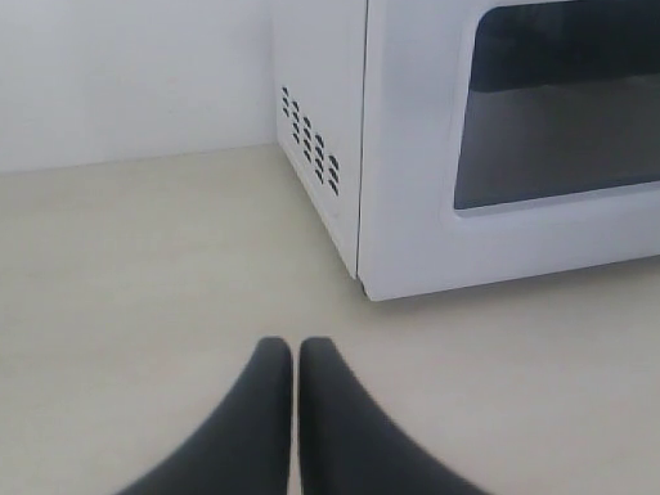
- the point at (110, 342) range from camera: 38 centimetres
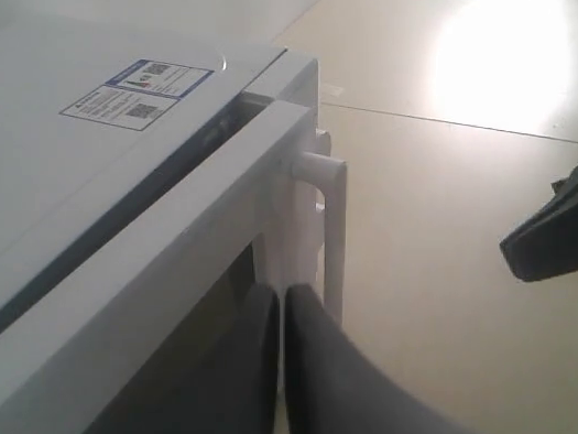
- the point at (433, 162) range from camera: 72 centimetres
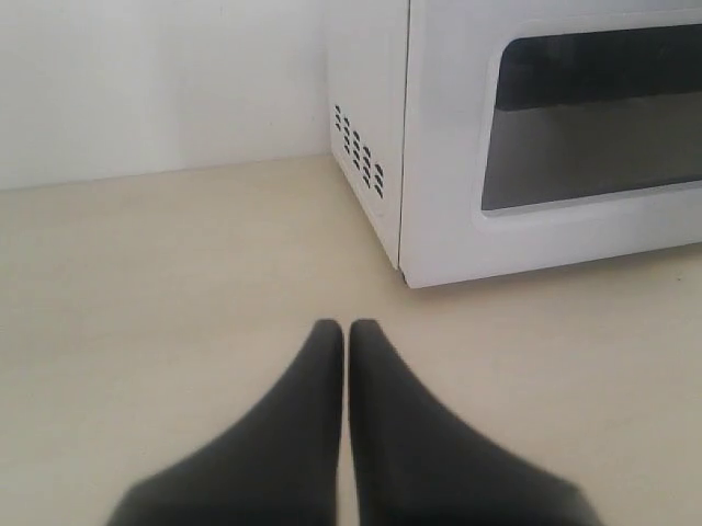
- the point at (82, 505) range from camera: 27 centimetres
